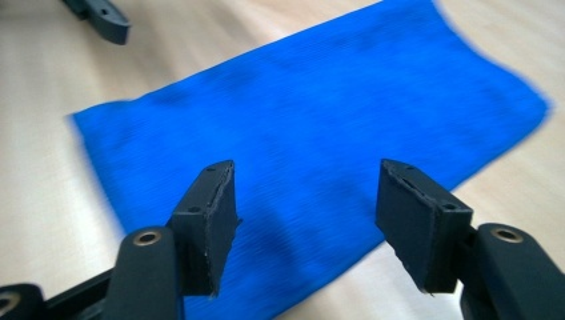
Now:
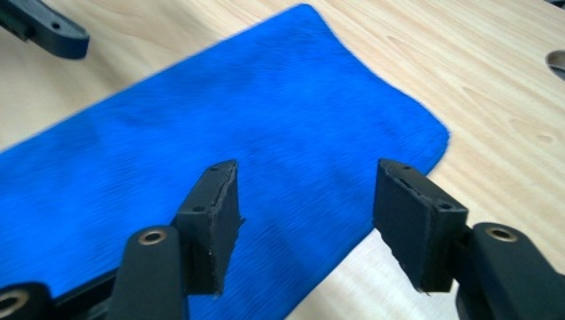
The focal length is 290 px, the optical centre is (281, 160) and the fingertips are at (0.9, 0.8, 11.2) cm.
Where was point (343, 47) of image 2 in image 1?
[447, 27]
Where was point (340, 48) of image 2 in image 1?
[444, 28]
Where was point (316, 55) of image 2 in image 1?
[409, 38]
